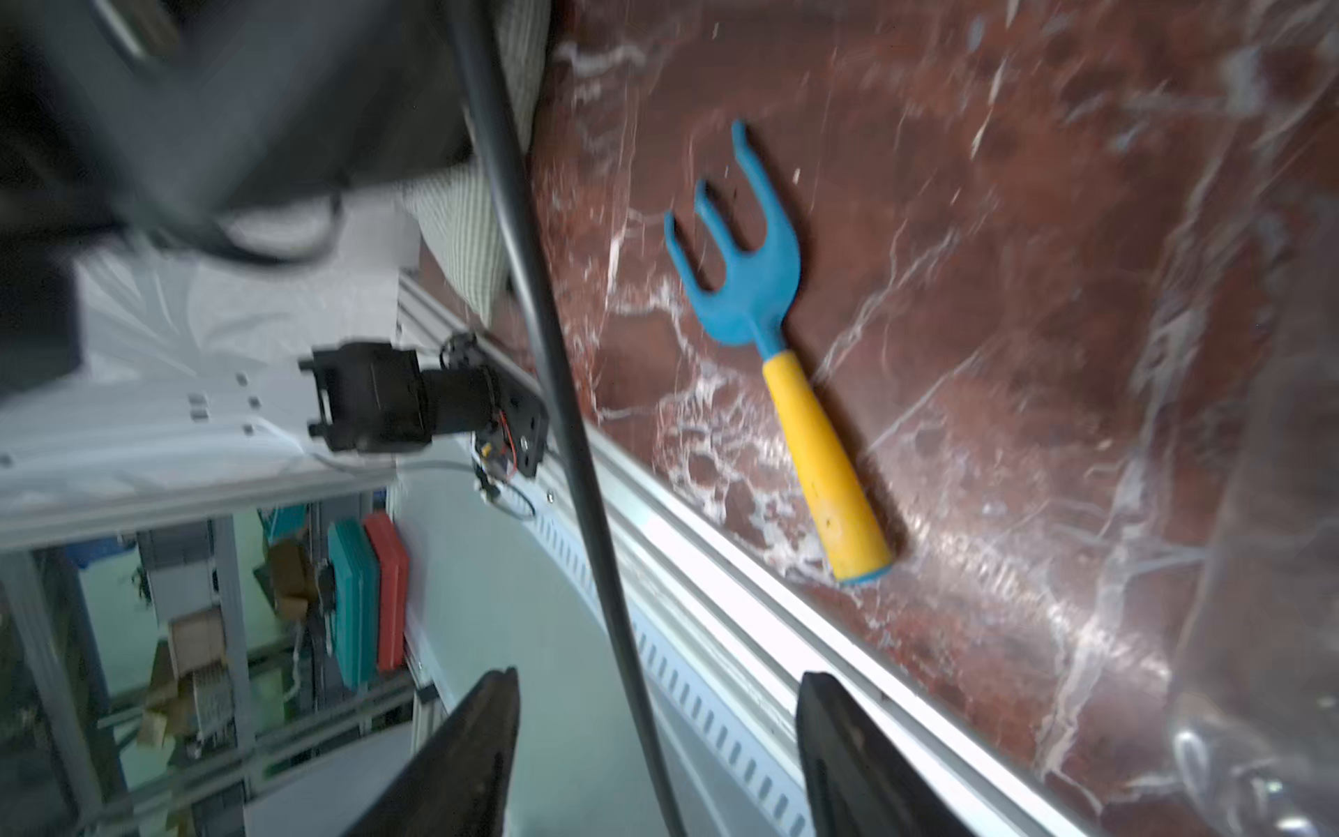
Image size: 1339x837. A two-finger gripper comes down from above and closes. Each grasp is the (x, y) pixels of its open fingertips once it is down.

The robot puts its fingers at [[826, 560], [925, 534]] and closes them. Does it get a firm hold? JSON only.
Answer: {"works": false, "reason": "off_balance"}

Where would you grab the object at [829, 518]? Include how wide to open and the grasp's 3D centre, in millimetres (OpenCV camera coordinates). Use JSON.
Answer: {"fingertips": [[745, 370], [817, 315]], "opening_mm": 48, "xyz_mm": [63, -36, 239]}

